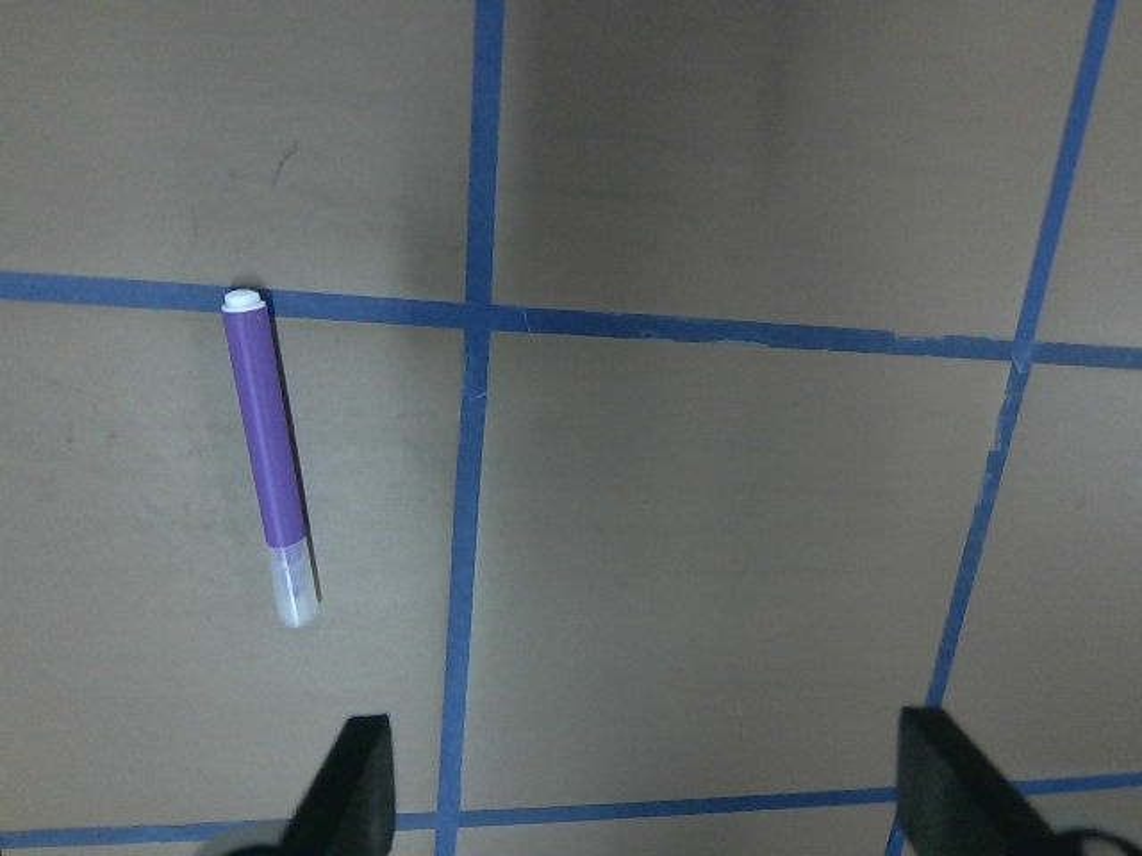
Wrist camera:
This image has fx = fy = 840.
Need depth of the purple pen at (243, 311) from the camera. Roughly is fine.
Approximately 30 cm.
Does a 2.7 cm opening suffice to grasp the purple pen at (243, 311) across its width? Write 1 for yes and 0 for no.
1
